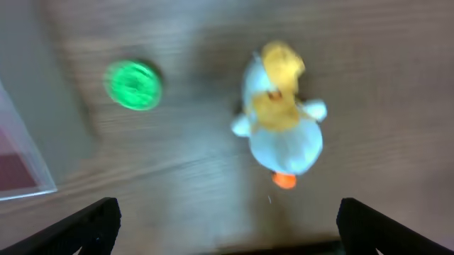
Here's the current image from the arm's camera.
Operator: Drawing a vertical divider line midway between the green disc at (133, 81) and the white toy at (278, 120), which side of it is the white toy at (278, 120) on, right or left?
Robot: right
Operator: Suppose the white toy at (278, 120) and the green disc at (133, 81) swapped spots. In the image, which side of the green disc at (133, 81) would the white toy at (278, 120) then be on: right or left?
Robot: left
